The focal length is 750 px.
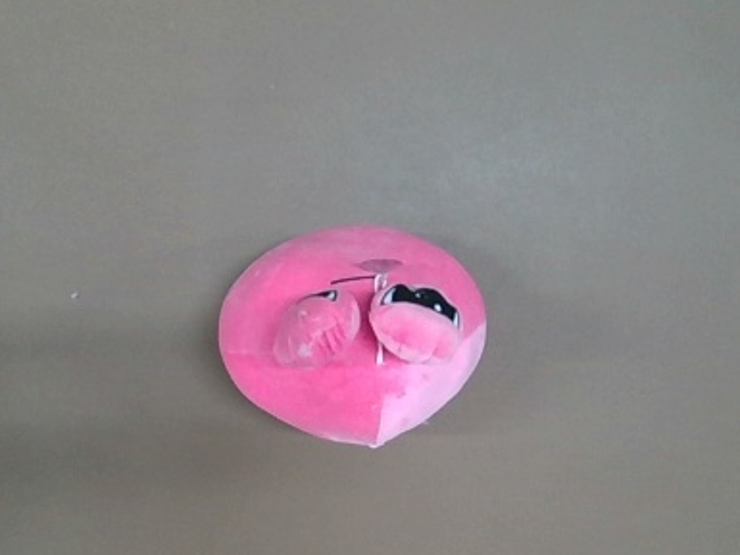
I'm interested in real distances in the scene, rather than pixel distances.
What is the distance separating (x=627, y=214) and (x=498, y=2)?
0.643 ft

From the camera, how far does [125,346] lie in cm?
60.3

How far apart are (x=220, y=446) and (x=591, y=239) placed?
13.81 inches

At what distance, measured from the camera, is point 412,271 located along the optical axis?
1.615 feet

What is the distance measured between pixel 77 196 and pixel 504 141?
13.52 inches

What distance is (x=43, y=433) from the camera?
0.604 meters

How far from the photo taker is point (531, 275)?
24.21 inches

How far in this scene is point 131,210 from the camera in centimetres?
59.7

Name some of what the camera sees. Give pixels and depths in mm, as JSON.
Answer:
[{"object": "toy", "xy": [350, 344], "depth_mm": 458}]

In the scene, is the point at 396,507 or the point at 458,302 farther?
the point at 396,507

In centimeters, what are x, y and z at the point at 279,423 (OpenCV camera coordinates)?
(-7.6, 12.3, 61.3)

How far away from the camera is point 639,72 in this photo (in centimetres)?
61.0

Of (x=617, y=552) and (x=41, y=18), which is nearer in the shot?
(x=41, y=18)

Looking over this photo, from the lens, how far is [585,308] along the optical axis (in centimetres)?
61.8

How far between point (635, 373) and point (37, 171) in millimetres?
515

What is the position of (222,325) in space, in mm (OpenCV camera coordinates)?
(-106, 35, 530)

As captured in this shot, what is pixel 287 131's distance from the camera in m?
0.600
